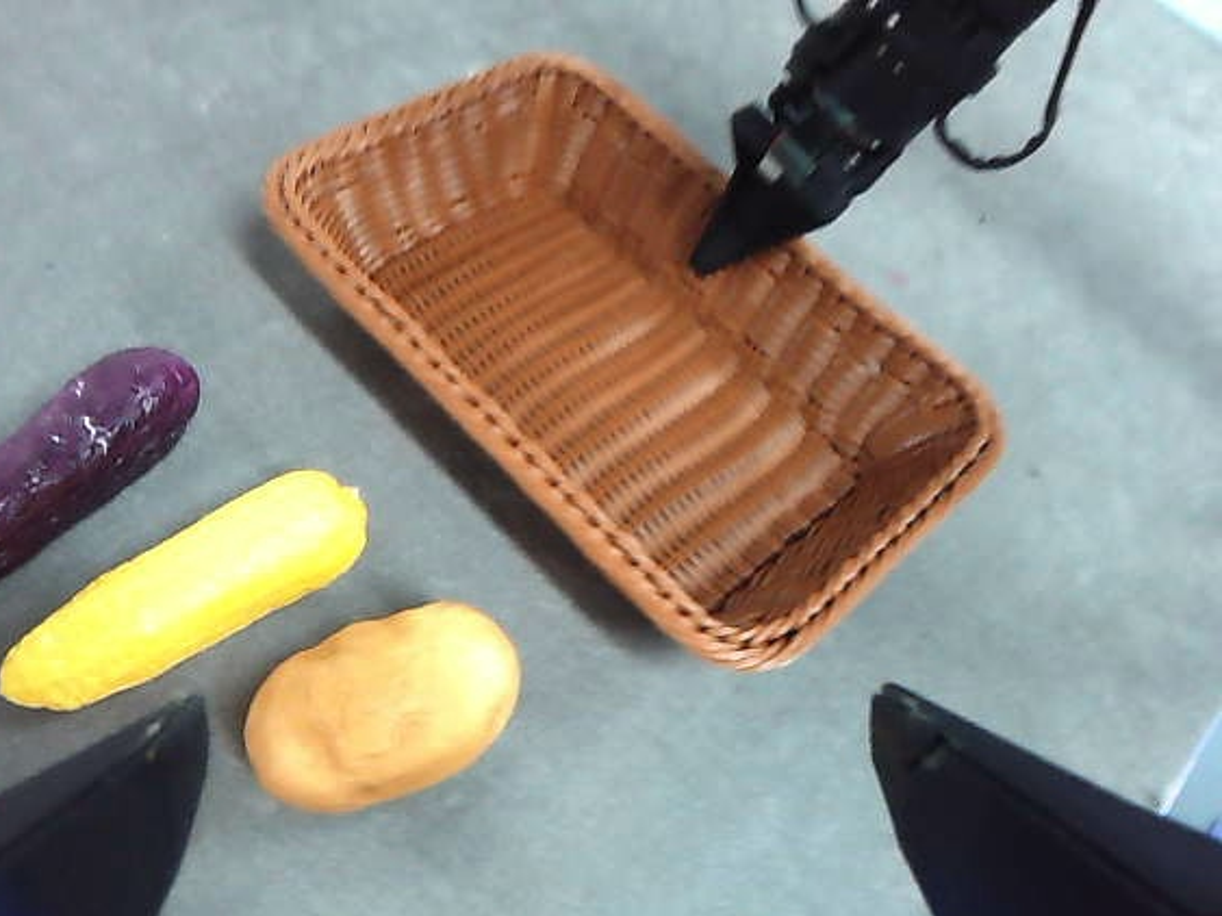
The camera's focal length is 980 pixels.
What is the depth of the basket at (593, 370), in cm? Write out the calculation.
True size ≈ 29.8 cm
Opposite edges: (400, 107), (887, 571)
Size in the image = √((887 - 400)² + (571 - 107)²) = 673 px
Depth = focal length × true size / size in the image = 980 × 29.8 / 673 = 43.4 cm
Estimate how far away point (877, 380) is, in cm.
44.5
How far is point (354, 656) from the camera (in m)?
0.320
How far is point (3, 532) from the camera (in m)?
0.355
